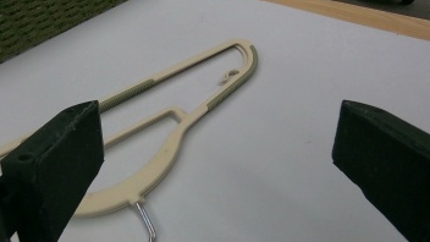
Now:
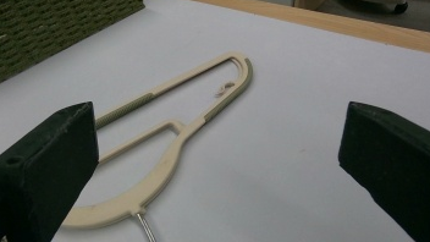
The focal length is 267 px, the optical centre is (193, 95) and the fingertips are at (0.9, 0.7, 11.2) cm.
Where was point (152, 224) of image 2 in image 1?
[151, 214]
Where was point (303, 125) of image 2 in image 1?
[308, 116]
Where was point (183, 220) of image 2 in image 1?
[183, 211]
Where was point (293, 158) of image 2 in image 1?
[296, 150]
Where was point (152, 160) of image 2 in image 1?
[152, 148]
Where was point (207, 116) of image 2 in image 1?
[209, 104]
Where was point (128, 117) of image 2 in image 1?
[129, 103]
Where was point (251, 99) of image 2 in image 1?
[255, 88]
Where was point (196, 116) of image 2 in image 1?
[198, 104]
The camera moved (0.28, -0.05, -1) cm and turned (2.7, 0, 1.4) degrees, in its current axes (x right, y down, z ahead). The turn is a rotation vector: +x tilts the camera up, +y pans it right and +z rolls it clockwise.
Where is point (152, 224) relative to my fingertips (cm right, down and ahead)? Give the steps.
In image 1: (151, 214)
Lens distortion: small
Without the rotation = (151, 214) rotated by (-2.7, 0, -1.4) degrees = (153, 230)
Shift in y = 230 - 224 = 6 px, too small to triangulate
Depth by eye ≈ 21.0 cm
Right of the camera ≈ -3.3 cm
Down from the camera ≈ 10.3 cm
From the fingertips = (right, down, depth) - fingertips = (-3.3, 10.3, 21.0) - (0.9, 0.7, 11.2) = (-4.2, 9.6, 9.8) cm
Is that point where the fingertips would close? no
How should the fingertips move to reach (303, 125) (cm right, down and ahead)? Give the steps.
In image 1: (308, 116)
Lens distortion: small
Without the rotation = (308, 116) rotated by (-2.7, 0, -1.4) degrees = (309, 126)
Shift in x = 309 - 303 = 6 px, too small to triangulate
Depth by eye ≈ 26.5 cm
Right of the camera = (x - centre x) × depth / focal length = (303 - 193) × 26.5 / 267 = 10.9 cm
Down from the camera = (y - centre y) × depth / focal length = (125 - 95) × 26.5 / 267 = 3.0 cm
From the fingertips = (right, down, depth) - fingertips = (10.9, 3.0, 26.5) - (0.9, 0.7, 11.2) = (10.0, 2.3, 15.3) cm
Is that point where the fingertips would close? no
